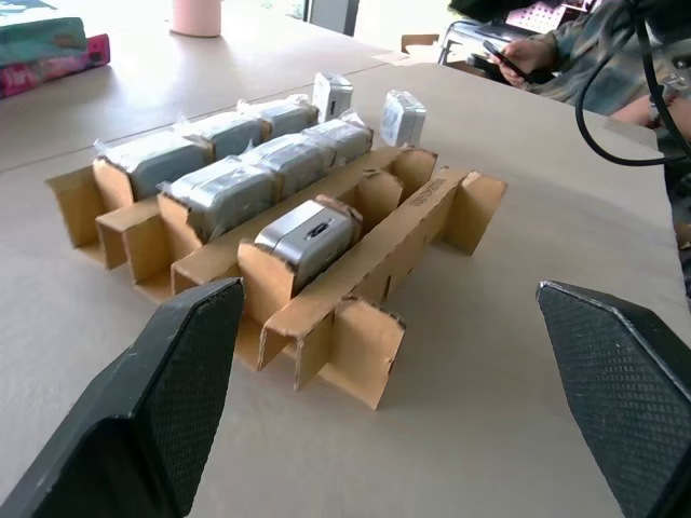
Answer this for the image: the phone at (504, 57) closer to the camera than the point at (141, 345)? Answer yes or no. No.
